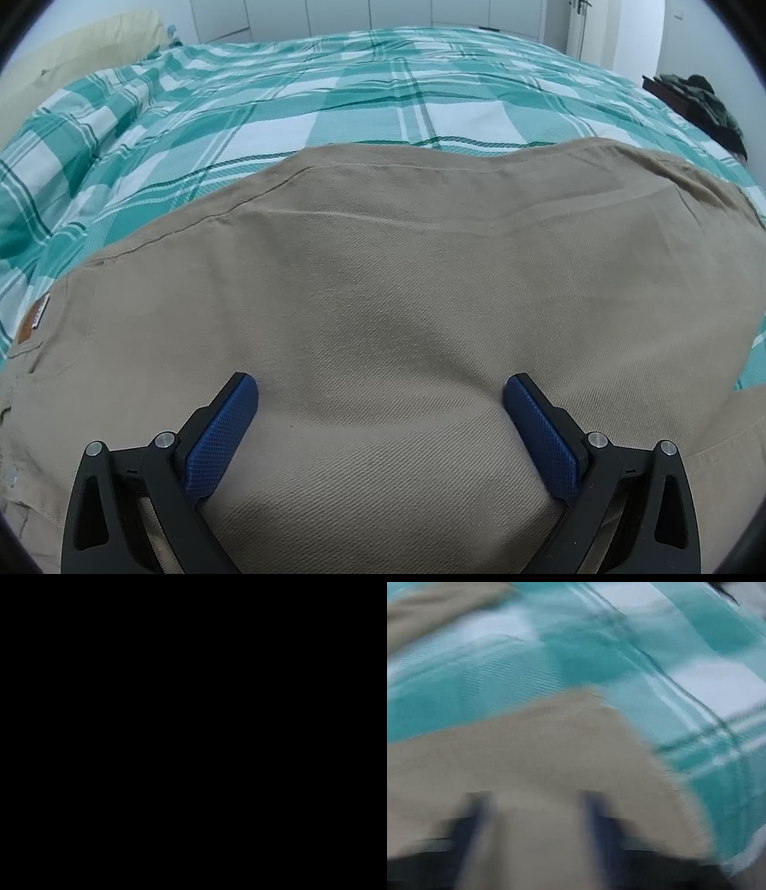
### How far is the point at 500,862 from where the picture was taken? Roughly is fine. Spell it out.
Twelve centimetres

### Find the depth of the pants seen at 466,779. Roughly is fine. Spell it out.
Fifteen centimetres

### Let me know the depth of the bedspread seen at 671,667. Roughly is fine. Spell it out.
Twenty-one centimetres

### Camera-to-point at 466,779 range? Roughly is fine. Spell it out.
Fifteen centimetres

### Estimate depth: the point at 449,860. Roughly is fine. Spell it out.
Seven centimetres

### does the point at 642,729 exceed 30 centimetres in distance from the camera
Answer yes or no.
No

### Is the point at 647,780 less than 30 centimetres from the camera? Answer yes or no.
Yes

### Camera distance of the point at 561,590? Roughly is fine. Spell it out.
Twenty-eight centimetres

